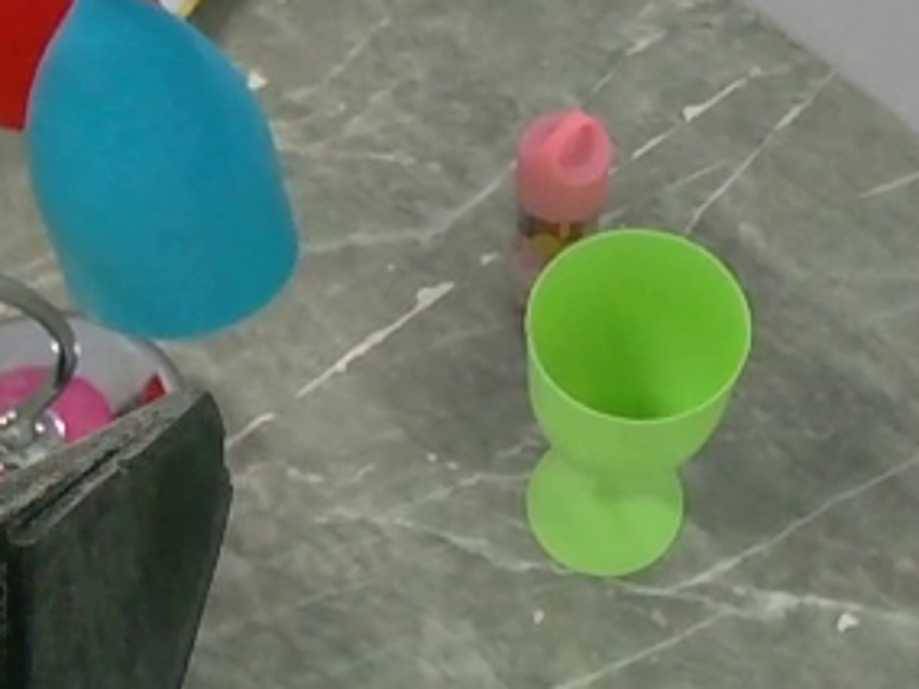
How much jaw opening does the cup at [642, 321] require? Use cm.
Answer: Best guess: 7.1 centimetres.
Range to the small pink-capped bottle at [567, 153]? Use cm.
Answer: Around 55.6 centimetres.
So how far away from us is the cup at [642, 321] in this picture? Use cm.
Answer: Maybe 51.7 centimetres.
